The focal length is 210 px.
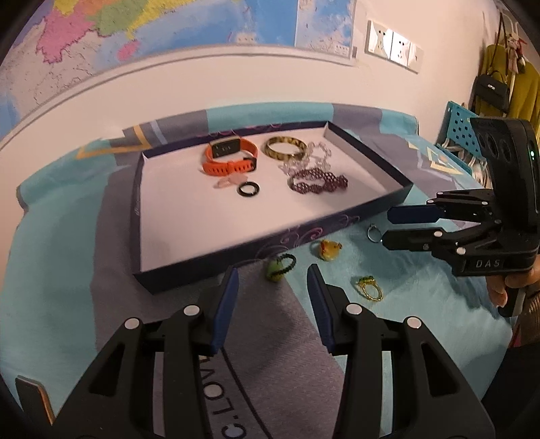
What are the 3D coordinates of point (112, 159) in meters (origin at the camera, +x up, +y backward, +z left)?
(0.096, -0.259, 0.264)

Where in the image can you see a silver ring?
(373, 232)

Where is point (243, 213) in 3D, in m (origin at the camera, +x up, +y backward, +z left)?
(0.004, -0.198, 0.027)

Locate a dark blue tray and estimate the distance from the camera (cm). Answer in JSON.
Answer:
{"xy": [360, 212], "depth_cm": 18.4}

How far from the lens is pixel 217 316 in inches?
2.95

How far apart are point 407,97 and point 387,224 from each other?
1.703ft

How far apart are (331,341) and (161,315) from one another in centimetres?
12.1

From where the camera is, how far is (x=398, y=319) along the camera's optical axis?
0.130 meters

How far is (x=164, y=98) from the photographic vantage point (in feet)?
0.847

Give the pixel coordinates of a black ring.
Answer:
(248, 188)

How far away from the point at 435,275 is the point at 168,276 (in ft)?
0.791

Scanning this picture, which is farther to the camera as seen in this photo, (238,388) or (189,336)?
(238,388)

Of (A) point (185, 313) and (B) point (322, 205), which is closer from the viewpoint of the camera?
(A) point (185, 313)

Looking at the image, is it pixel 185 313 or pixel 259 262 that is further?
pixel 259 262

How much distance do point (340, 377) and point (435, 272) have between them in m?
0.145

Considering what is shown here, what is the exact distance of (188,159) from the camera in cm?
25.4

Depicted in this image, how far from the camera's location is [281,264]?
0.516ft

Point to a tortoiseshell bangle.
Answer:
(285,148)

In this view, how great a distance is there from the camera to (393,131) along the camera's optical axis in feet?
1.555

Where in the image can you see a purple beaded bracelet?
(317, 182)

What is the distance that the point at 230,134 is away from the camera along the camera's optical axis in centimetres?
26.6

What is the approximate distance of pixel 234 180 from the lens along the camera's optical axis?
0.739ft

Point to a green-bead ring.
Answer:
[278,266]
